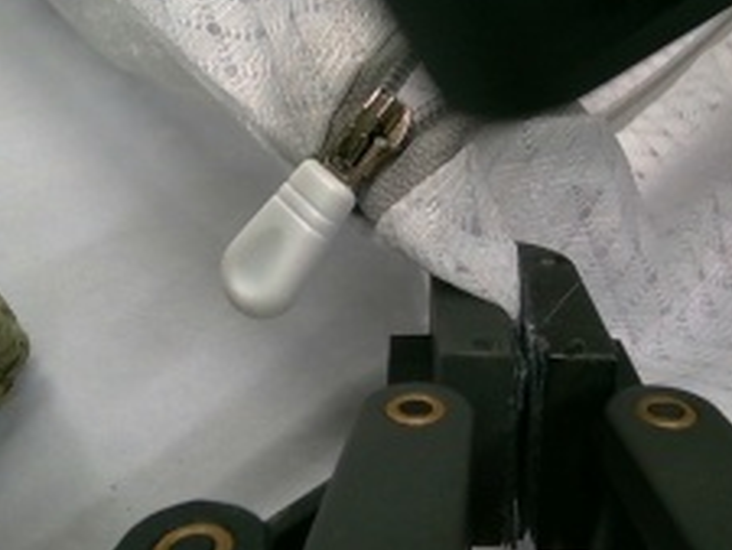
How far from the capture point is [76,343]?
0.117 metres

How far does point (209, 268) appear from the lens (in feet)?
0.412

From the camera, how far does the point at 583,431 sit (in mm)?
74

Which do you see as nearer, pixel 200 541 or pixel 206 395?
pixel 200 541

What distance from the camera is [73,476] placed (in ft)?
0.349

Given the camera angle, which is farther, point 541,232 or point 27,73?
point 27,73

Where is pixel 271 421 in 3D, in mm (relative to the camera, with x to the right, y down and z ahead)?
(-15, 23, 112)

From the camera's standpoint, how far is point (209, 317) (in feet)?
0.396

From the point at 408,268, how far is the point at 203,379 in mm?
39

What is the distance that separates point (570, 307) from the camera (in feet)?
0.271

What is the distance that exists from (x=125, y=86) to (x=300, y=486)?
0.089 m

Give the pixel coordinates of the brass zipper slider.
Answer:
[372,135]

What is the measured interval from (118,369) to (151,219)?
29mm

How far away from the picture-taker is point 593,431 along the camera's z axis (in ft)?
0.240

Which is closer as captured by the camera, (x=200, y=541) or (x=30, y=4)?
(x=200, y=541)

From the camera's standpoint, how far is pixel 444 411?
63 mm

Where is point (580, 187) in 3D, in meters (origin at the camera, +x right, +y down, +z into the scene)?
(0.035, -0.014, 0.112)
